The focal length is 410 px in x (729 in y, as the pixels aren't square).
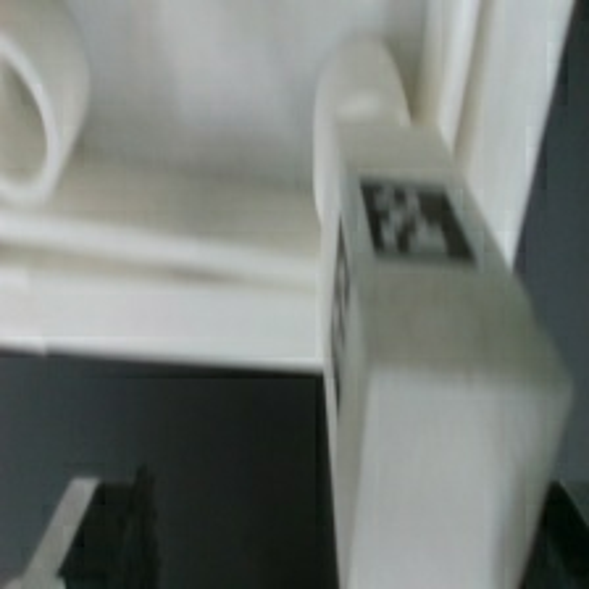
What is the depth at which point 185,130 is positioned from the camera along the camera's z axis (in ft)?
0.510

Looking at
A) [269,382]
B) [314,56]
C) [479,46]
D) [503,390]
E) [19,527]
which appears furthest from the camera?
[19,527]

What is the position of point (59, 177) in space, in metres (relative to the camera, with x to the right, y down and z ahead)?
(-0.087, -0.023, 0.151)

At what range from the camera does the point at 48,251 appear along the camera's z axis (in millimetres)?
148

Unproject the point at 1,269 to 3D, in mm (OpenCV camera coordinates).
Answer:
(-105, -4, 146)

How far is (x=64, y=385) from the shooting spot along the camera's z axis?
0.662 feet

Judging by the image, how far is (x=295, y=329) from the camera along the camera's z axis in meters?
0.153

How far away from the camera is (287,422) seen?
0.207 metres

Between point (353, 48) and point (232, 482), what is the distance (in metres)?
0.143

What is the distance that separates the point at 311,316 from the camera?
152 mm

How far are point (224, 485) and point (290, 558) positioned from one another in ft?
0.164

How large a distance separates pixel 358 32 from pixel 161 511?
0.178m

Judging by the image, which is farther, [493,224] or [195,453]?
[195,453]

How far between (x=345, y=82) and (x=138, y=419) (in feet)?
0.461

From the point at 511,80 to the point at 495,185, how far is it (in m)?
0.019

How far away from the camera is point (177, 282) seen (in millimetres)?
149

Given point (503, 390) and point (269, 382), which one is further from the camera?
point (269, 382)

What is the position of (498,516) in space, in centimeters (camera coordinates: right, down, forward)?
(3.8, 2.4, 7.9)

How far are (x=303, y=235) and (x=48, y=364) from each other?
13.1 centimetres

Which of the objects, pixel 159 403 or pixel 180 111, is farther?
pixel 159 403

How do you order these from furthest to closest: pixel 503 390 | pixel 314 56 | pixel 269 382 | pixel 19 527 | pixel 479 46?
pixel 19 527
pixel 269 382
pixel 314 56
pixel 479 46
pixel 503 390

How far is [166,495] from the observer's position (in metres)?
0.227

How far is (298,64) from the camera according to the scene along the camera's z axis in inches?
5.72
